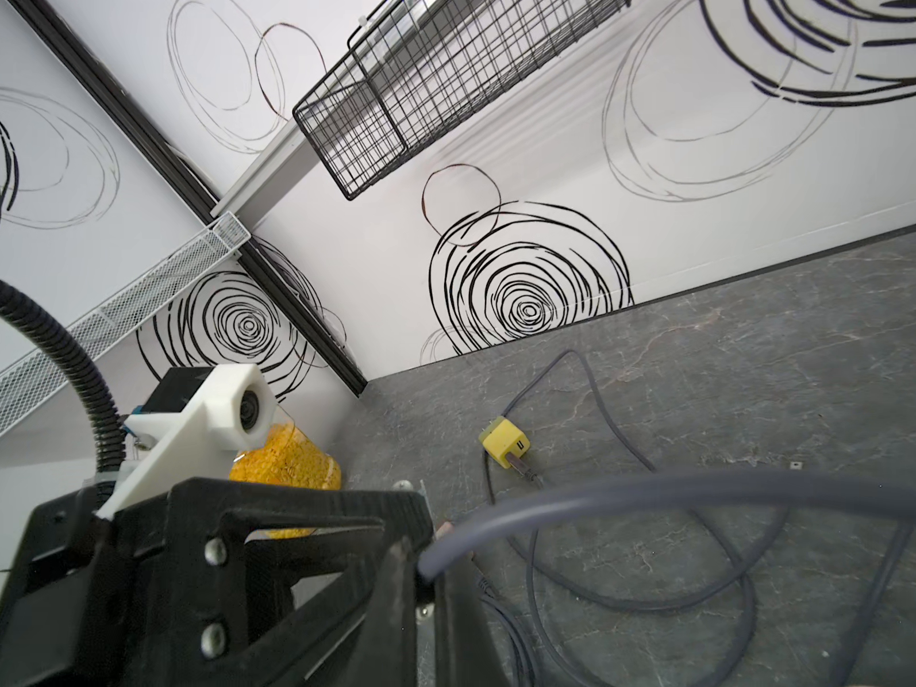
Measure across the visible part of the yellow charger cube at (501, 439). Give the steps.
Physical size ≈ 4.8 cm
Endpoints: (487, 426), (520, 456)
Apparent size = √((520 − 487)² + (456 − 426)²) = 45 px
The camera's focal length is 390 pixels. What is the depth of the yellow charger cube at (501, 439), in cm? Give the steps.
Distance from the camera = focal length × physical size ÷ apparent size = 390 × 4.8 ÷ 45 = 41.6 cm
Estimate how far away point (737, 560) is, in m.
0.259
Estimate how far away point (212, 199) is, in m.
0.711
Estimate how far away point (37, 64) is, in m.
0.582
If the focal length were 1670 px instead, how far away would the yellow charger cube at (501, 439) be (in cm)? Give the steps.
Distance from the camera = focal length × physical size ÷ apparent size = 1670 × 4.8 ÷ 45 = 178.1 cm
